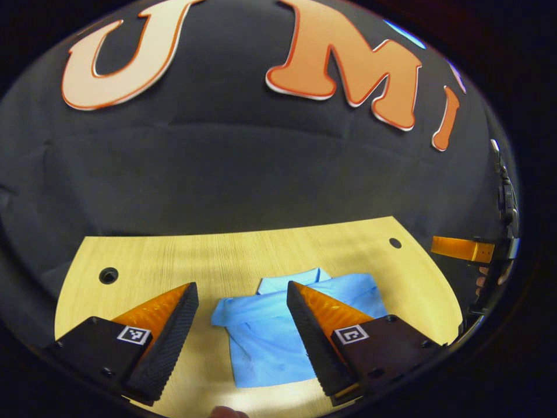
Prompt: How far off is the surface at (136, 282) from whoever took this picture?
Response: about 28.2 centimetres

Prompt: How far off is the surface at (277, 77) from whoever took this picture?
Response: about 22.3 centimetres

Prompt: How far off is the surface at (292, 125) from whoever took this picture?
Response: about 29.8 centimetres

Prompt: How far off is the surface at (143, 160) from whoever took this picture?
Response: about 26.2 centimetres

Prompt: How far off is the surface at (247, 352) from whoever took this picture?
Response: about 21.7 centimetres

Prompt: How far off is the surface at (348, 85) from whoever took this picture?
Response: about 25.0 centimetres

